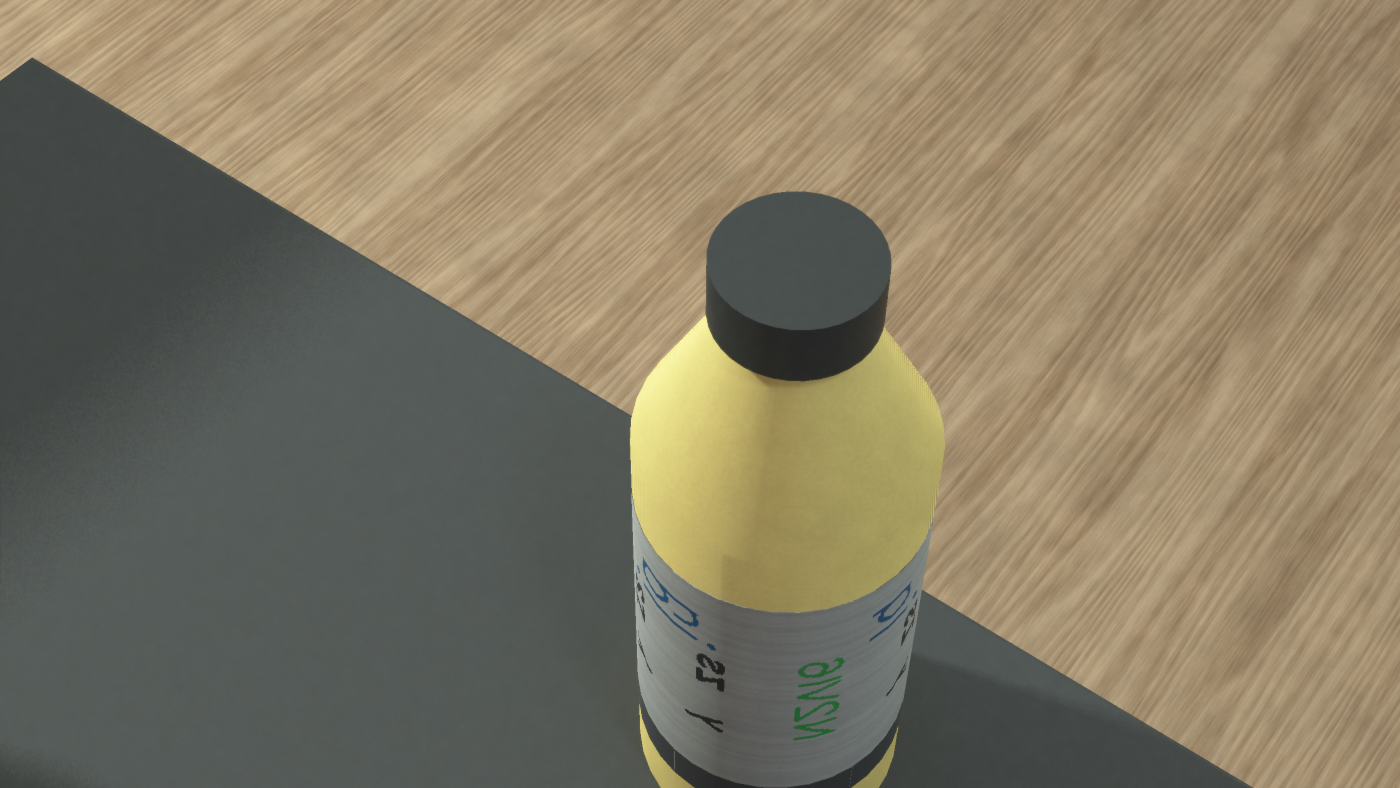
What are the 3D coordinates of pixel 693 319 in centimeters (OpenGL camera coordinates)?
(-0.5, 6.3, -173.7)

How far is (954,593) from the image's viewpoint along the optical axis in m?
1.572

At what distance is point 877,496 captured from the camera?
0.352 meters

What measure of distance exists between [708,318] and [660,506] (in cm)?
3.9

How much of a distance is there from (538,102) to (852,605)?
1568mm

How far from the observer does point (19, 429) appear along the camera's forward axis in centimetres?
50.4

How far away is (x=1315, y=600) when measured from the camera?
157.0 cm

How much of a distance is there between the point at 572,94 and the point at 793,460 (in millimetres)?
1590

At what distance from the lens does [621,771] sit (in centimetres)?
44.8

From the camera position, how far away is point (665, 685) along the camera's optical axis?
40.7 centimetres

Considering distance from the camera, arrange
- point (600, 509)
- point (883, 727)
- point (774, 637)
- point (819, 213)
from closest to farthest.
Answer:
1. point (819, 213)
2. point (774, 637)
3. point (883, 727)
4. point (600, 509)

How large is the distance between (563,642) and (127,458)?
0.391 feet

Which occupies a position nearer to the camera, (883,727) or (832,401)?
(832,401)

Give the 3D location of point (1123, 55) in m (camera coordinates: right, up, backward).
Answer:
(0.398, 0.318, -1.939)

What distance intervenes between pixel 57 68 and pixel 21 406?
1507 mm

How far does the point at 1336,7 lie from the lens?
1981 mm

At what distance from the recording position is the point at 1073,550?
1.596 meters

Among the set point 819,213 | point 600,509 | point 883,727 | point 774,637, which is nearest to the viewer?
point 819,213

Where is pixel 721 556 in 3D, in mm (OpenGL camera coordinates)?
(4, -28, -356)

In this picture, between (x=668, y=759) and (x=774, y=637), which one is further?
(x=668, y=759)

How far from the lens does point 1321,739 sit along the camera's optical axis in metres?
1.497

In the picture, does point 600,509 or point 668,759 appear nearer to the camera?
point 668,759
